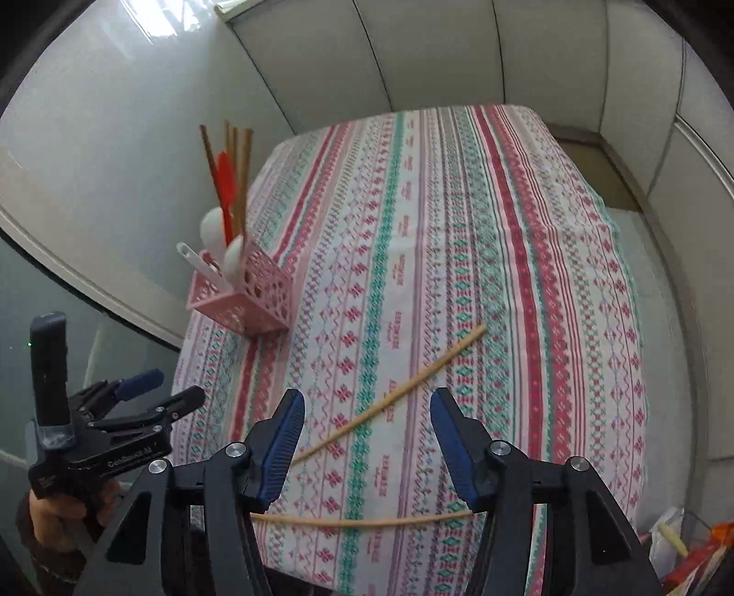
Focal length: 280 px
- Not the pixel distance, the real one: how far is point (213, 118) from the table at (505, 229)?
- approximately 30.7 inches
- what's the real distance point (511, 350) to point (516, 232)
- approximately 5.4 inches
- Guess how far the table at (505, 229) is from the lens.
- approximately 11.0 inches
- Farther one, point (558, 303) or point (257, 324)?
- point (257, 324)
